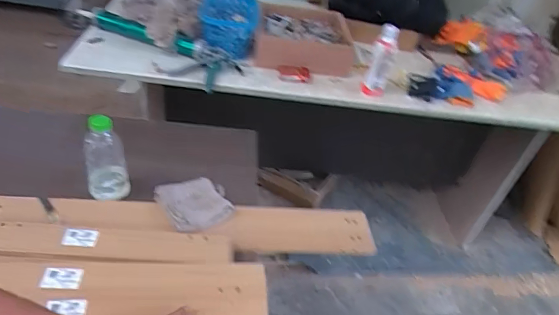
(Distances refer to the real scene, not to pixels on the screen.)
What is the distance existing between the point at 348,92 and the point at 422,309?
0.960m

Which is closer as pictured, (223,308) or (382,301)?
(223,308)

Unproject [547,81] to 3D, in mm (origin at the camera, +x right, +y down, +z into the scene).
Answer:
(932, -264, 1388)

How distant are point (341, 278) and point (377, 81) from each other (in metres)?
0.847

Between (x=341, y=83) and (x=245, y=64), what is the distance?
28.7 centimetres

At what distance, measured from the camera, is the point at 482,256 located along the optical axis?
1.723 metres

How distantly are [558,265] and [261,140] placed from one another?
1.492 m

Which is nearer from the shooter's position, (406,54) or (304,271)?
(406,54)

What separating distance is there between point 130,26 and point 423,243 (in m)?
1.458

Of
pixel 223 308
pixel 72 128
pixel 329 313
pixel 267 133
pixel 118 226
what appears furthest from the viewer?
pixel 329 313

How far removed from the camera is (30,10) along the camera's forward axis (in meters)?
2.424

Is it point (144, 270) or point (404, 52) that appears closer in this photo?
point (144, 270)

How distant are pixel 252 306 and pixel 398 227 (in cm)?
127.8

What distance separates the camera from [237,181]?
135.0cm

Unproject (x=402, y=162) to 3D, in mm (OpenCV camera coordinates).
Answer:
(532, 20, 1720)

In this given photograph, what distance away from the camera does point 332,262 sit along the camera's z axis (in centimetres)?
161.9

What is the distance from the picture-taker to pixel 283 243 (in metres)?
0.924

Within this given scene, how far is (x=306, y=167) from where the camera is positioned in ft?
5.674

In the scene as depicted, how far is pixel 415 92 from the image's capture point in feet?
4.031

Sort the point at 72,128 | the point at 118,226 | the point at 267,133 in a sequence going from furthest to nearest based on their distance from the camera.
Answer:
the point at 267,133, the point at 72,128, the point at 118,226

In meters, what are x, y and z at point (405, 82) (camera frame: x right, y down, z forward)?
(0.396, -0.234, 1.261)

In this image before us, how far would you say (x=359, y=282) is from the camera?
5.275 feet

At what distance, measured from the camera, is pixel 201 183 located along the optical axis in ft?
3.283
